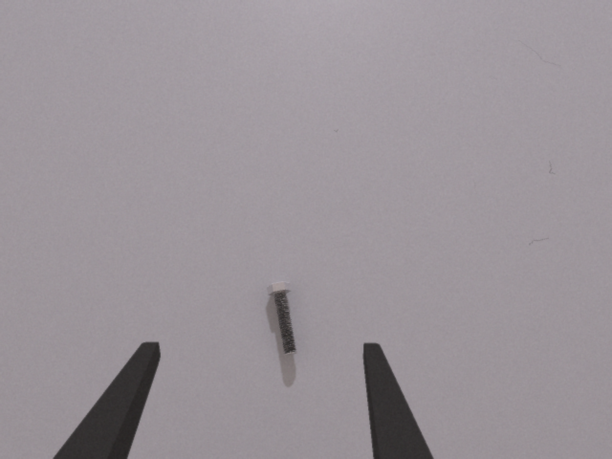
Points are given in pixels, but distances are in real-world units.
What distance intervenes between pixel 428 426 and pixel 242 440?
0.08 m

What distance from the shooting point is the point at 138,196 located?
0.910ft

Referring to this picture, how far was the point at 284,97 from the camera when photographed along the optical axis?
0.30 m

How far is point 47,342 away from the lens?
25.4 cm

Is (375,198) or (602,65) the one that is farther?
(602,65)

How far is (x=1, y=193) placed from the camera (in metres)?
0.28

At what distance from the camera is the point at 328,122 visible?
0.29 m

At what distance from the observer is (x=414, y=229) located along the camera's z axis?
0.900ft

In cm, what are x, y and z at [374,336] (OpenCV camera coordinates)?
(3.1, 4.8, 25.7)

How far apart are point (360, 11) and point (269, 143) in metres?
0.10

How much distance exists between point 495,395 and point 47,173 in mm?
235

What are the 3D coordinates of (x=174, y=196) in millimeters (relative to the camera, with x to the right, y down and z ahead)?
(-64, -16, 278)

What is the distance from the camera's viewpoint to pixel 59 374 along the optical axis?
249mm

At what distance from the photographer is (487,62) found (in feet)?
1.00

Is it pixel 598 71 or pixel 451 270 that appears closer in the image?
pixel 451 270

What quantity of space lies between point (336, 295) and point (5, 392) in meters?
0.15

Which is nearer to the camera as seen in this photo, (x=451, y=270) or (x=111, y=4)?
(x=451, y=270)
